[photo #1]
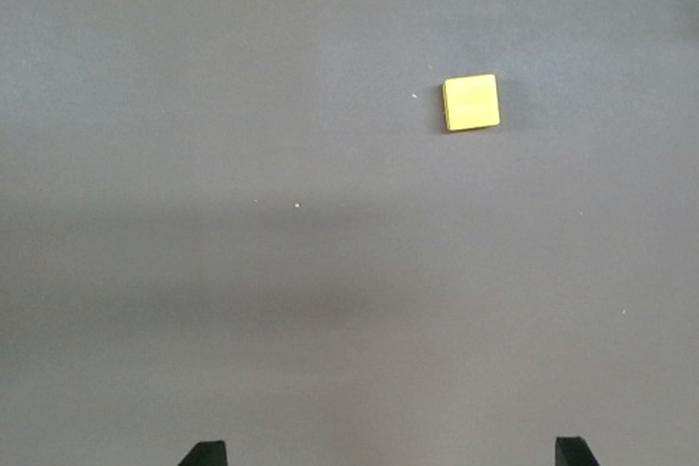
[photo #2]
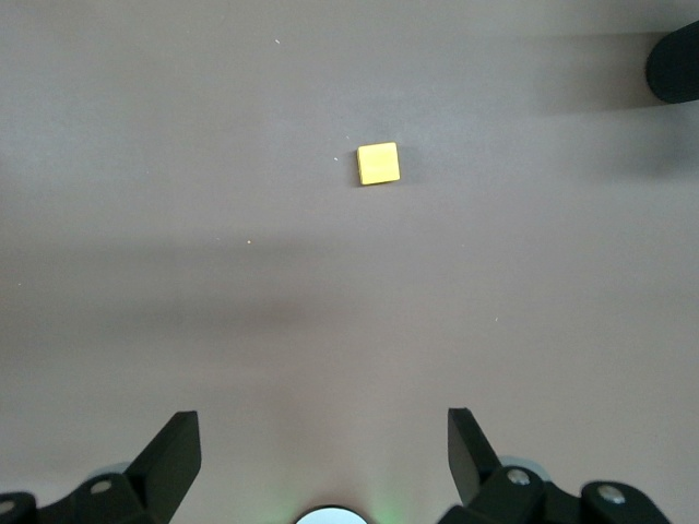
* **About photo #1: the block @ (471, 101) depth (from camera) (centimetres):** 55.0
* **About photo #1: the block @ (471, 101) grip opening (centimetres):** 5.4
